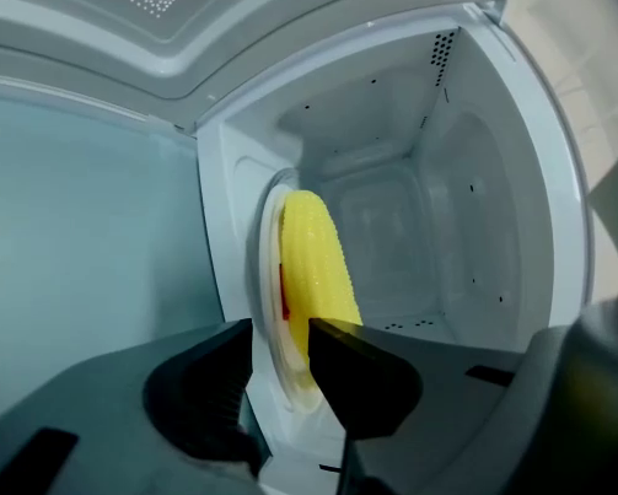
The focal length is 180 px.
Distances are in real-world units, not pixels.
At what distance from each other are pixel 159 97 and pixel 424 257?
374mm

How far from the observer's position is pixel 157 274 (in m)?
0.096

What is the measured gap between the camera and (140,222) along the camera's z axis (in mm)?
88

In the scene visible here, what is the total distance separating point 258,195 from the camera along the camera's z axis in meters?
0.139

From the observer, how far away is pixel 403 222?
11.50 inches

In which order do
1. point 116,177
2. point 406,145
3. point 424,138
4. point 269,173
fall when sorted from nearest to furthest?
1. point 116,177
2. point 269,173
3. point 424,138
4. point 406,145

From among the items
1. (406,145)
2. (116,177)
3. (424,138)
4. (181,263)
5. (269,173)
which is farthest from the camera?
(406,145)

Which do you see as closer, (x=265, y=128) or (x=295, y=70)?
(x=295, y=70)

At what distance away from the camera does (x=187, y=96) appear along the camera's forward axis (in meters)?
0.082

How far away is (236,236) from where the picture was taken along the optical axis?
0.116 m

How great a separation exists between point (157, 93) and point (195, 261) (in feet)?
0.397

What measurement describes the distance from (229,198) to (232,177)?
1.7cm

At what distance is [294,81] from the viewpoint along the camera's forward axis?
0.303 ft

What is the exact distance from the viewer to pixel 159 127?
0.095 m

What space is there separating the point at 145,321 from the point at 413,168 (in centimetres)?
37.1

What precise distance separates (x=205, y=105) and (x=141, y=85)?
0.148 feet

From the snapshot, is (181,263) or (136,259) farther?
(181,263)

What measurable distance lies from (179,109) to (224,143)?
4.1cm

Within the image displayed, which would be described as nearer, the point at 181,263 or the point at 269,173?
the point at 181,263

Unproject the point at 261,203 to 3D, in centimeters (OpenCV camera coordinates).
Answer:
(-3.8, -3.5, 14.0)

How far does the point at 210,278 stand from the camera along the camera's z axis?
0.139m

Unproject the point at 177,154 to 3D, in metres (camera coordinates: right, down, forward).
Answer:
(-0.105, -0.075, 0.116)

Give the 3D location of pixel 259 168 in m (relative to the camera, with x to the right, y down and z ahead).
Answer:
(-0.041, -0.067, 0.145)
